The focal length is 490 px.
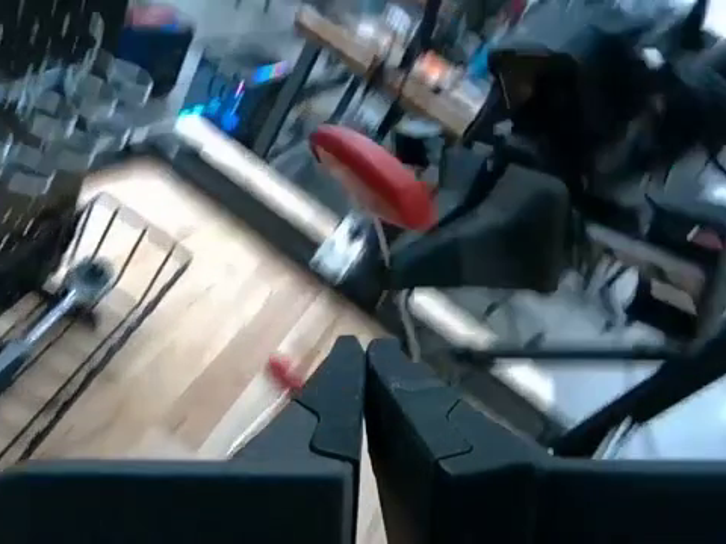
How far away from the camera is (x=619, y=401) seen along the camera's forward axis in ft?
2.118

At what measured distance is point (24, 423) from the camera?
13.43 inches

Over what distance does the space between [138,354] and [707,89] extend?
44.8 centimetres

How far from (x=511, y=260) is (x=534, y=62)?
3.24 inches

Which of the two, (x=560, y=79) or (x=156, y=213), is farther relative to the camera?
(x=156, y=213)

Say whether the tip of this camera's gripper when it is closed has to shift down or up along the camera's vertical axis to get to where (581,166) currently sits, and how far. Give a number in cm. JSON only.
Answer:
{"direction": "up", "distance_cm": 6.5}

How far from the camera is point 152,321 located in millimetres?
479

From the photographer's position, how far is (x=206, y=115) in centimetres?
203.5

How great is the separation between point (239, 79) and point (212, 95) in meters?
0.154

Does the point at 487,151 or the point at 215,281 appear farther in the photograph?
the point at 215,281

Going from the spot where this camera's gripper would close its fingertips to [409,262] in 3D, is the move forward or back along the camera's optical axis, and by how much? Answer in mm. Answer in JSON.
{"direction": "forward", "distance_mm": 93}

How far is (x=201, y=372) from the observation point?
0.470 m

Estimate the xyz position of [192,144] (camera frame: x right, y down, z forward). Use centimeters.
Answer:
(-26.6, -20.0, 74.6)

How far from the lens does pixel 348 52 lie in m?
1.775

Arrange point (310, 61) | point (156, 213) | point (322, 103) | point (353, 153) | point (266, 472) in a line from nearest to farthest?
point (266, 472) < point (353, 153) < point (156, 213) < point (310, 61) < point (322, 103)

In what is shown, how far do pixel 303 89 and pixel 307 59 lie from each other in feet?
0.461

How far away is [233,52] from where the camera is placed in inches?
80.81

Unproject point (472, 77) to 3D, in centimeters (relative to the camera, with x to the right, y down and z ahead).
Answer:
(45.4, -81.4, 209.6)

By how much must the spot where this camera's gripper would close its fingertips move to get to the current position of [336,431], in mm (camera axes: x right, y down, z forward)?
(-4, 1, -46)

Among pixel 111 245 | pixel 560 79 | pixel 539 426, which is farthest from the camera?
pixel 539 426

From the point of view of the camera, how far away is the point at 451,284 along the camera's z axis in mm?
213

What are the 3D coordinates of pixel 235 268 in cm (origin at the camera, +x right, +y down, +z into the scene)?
(-16.3, -0.5, 61.0)

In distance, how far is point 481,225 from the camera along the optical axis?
20.8 centimetres

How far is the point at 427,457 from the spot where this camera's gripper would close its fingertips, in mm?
48

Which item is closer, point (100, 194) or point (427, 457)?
point (427, 457)

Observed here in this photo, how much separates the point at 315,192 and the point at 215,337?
181.3 centimetres

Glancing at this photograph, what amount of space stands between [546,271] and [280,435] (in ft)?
0.599
